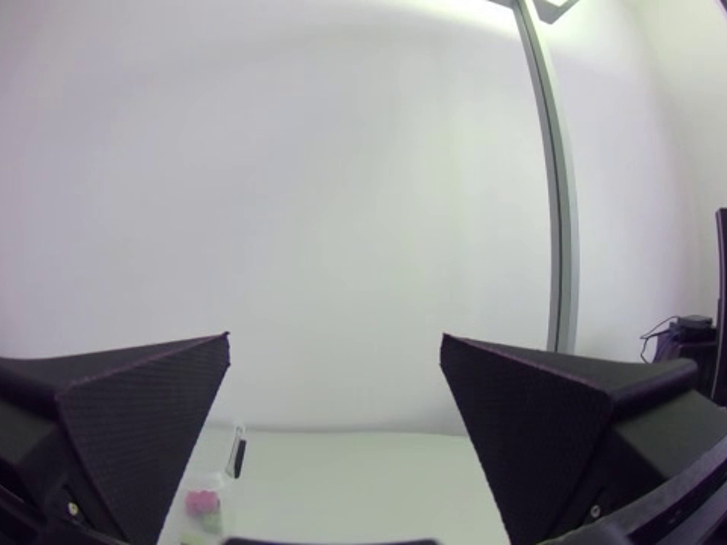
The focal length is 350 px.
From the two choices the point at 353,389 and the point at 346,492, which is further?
the point at 353,389

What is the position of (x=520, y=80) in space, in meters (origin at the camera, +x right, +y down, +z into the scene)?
(0.522, -0.609, 0.910)

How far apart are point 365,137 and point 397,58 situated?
0.28 meters

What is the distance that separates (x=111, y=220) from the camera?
0.71 m

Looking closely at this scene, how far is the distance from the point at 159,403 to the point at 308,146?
32.41 inches

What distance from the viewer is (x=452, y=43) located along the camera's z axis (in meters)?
0.87

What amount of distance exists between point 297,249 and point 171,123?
482 millimetres

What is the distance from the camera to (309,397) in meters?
0.81

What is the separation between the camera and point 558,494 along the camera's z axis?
49mm

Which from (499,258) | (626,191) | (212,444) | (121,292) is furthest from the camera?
(626,191)

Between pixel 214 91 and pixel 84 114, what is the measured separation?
432 mm

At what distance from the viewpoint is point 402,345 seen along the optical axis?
846 millimetres

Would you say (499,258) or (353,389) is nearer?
(353,389)

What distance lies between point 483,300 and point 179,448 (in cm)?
89.6

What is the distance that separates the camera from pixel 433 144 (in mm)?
859

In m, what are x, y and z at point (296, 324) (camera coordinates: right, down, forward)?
(-0.159, 0.125, 0.803)

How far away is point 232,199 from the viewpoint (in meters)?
0.77

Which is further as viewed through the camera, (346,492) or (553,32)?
(553,32)

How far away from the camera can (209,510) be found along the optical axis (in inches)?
12.74

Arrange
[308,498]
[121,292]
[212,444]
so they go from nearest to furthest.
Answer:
[308,498], [212,444], [121,292]

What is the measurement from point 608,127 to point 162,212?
1506 mm

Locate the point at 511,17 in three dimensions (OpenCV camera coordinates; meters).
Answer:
(0.558, -0.907, 0.908)

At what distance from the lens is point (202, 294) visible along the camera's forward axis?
763mm
